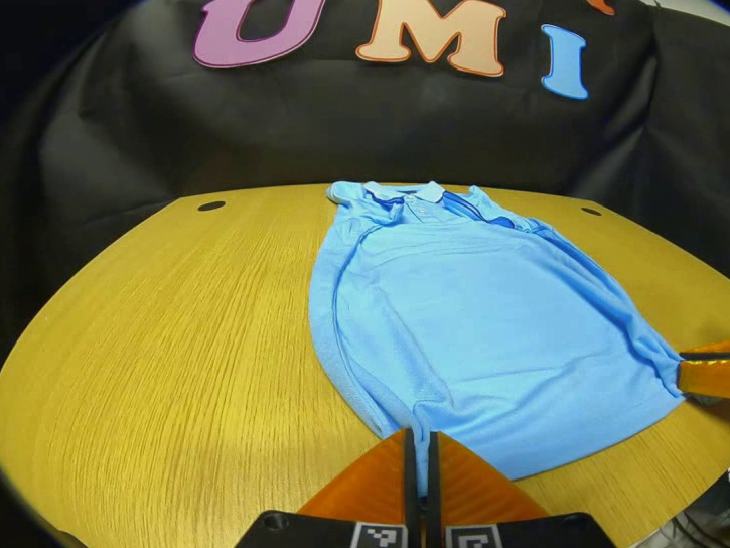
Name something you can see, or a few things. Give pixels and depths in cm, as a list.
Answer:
- wooden table (163, 364): 17.7 cm
- light blue polo shirt (465, 323): 21.5 cm

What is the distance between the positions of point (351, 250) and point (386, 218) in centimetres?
10.5

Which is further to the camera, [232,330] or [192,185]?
[192,185]

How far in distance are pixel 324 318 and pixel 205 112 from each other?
0.606 m

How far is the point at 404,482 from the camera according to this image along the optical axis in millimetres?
88

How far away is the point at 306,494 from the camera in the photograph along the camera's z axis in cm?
10.8

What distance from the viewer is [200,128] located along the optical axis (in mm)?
546

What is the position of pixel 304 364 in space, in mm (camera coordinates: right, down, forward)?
(-38, 60, 185)

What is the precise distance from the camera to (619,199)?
26.78 inches

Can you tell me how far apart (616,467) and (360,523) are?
14.0 centimetres

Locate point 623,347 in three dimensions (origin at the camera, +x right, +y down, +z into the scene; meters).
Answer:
(0.191, 0.058, 0.178)

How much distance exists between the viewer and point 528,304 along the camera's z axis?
0.233 m

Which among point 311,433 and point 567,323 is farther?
point 567,323

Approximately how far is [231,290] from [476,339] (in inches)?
7.97

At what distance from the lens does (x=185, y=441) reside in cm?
12.7

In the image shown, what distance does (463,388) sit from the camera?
6.30 inches

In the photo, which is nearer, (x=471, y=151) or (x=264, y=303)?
(x=264, y=303)

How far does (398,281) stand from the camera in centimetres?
26.8
